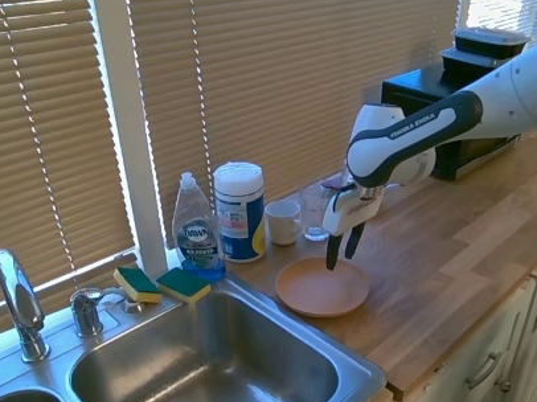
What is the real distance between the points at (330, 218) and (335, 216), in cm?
1.3
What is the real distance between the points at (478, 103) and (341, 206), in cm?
32.3
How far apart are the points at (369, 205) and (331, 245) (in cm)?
12.4
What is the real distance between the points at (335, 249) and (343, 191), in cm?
13.7
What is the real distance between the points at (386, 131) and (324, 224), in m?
0.238
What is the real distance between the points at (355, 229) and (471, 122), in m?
0.425
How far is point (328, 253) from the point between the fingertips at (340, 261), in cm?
6.3
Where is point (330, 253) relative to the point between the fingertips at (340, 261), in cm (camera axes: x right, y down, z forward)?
-2.8, -2.0, -5.4
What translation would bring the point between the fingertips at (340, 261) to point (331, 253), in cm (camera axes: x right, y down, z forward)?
-2.5, -2.0, -5.6
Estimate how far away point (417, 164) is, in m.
0.945
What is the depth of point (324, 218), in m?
1.035
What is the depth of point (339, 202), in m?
1.018
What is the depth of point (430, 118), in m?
0.822
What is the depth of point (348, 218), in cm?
105.6
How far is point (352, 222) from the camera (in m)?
1.081
